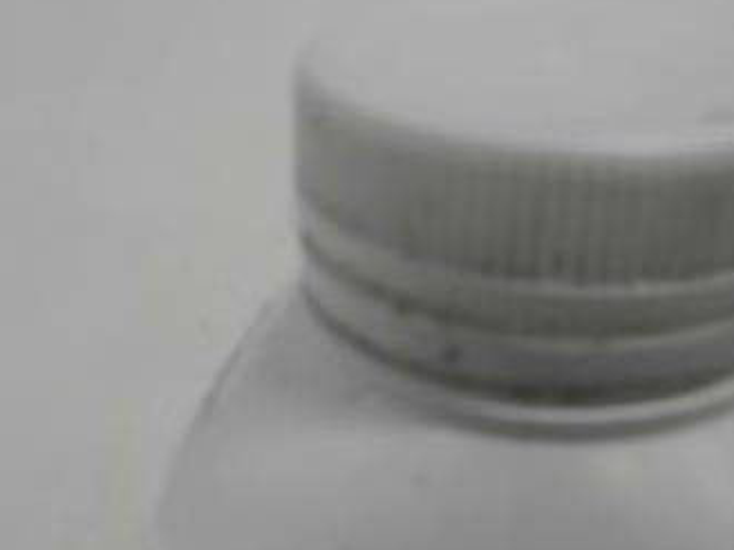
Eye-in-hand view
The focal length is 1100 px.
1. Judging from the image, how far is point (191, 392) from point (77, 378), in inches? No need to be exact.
I get 1 in.
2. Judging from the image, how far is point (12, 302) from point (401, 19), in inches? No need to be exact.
I get 11 in.
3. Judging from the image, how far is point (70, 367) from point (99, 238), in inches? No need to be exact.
I get 3 in.
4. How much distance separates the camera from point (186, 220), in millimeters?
Around 343 mm.
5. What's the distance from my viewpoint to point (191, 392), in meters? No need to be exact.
0.27 m or so.
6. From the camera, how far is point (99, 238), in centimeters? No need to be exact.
That's 33 cm.
